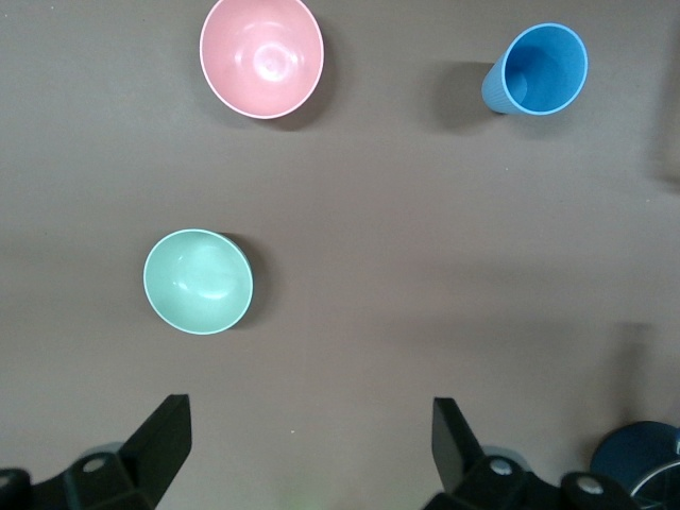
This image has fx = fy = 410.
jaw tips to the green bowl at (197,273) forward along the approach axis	39.4 cm
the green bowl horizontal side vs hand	Left
